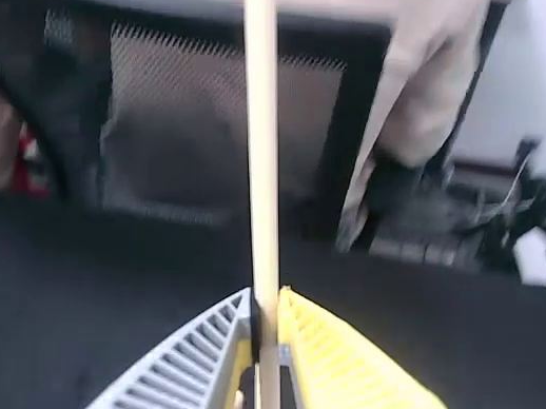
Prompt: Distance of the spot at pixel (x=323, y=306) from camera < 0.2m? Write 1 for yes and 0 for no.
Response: 0

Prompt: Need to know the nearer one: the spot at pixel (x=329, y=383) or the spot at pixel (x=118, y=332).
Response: The spot at pixel (x=329, y=383)

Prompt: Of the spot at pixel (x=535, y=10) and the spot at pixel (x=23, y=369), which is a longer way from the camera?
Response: The spot at pixel (x=535, y=10)

